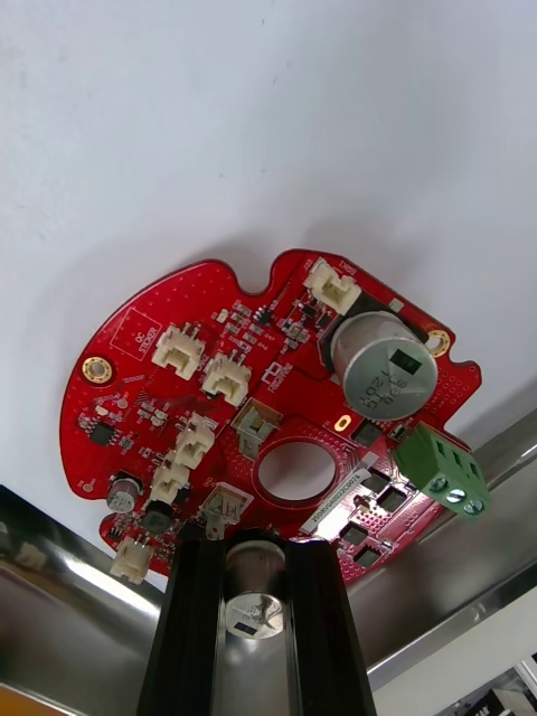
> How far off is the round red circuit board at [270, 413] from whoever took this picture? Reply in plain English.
It's 10 cm away.
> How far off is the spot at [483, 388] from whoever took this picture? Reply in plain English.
It's 13 cm away.
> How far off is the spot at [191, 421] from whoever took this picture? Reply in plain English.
It's 9 cm away.
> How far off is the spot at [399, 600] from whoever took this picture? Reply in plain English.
It's 13 cm away.
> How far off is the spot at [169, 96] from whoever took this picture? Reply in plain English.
It's 8 cm away.
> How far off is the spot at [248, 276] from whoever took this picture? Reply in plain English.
It's 10 cm away.
